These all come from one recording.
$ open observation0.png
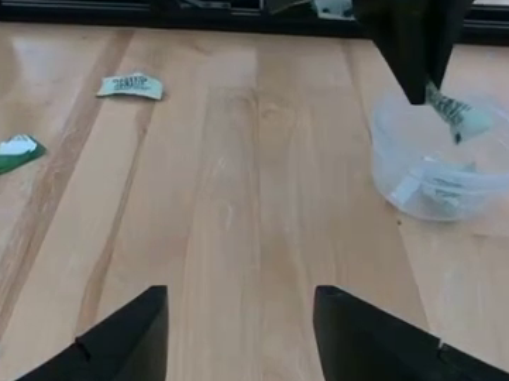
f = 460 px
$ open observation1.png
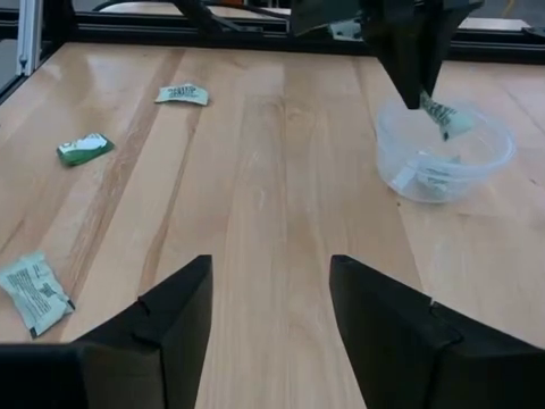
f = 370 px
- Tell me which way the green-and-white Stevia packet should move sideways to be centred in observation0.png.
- right
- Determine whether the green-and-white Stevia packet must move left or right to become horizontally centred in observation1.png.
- right
